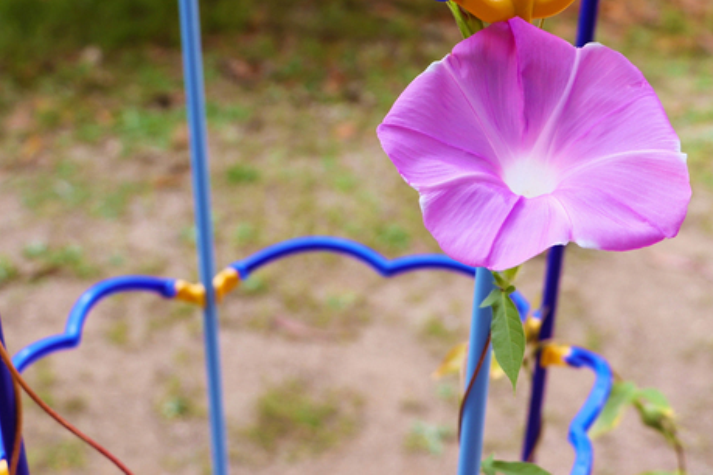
**Question:** What is the distance between the camera and the curved blue frame located at 244,273?
a: 653 mm b: 331 mm c: 168 mm
**Answer:** a: 653 mm

**Question:** The pink morning glory flower — how wide is it in reality?
a: 85 mm b: 20 mm c: 41 mm
**Answer:** a: 85 mm

**Question:** Which lies at a shorter distance from the camera: the blue metal rod located at 555,252 or the pink morning glory flower?
a: the pink morning glory flower b: the blue metal rod
**Answer:** a: the pink morning glory flower

